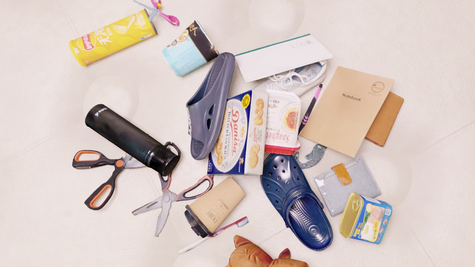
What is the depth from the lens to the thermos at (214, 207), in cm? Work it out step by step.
Opposite edges: (191, 228), (244, 192)
Physical span across the view ≈ 15.0 cm
Span in pixels = √((244 - 191)² + (228 - 192)²) = 64 px
Focal length ≈ 340 px
Distance = focal length × physical span / span in pixels = 340 × 15.0 / 64 = 79.7 cm
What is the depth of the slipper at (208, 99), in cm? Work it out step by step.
Opposite edges: (220, 53), (195, 160)
Physical span across the view ≈ 25.9 cm
Span in pixels = √((220 - 195)² + (160 - 53)²) = 110 px
Distance = focal length × physical span / span in pixels = 340 × 25.9 / 110 = 80.1 cm
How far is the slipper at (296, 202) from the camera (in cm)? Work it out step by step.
Opposite edges: (267, 155), (324, 249)
Physical span across the view ≈ 25.2 cm
Span in pixels = √((324 - 267)² + (249 - 155)²) = 110 px
Distance = focal length × physical span / span in pixels = 340 × 25.2 / 110 = 77.9 cm
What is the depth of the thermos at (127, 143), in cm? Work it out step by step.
Opposite edges: (88, 112), (176, 165)
Physical span across the view ≈ 25.4 cm
Span in pixels = √((176 - 88)² + (165 - 112)²) = 103 px
Distance = focal length × physical span / span in pixels = 340 × 25.4 / 103 = 83.8 cm
